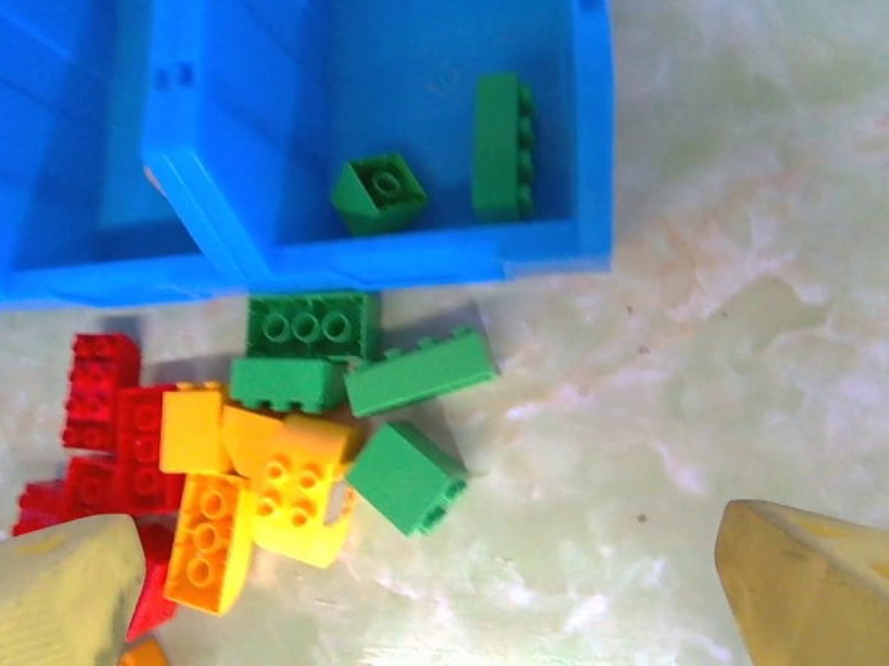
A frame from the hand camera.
**Question:** If you number the objects in this photo along a horizontal line so that the green lego at pixel (504,170) gets a larger number than the yellow brick at pixel (209,568), do you start counting from the right or left?
**Answer:** left

**Question:** Pick the item nearer the photo's right edge: the green lego at pixel (504,170) or the yellow brick at pixel (209,568)?
**Answer:** the green lego

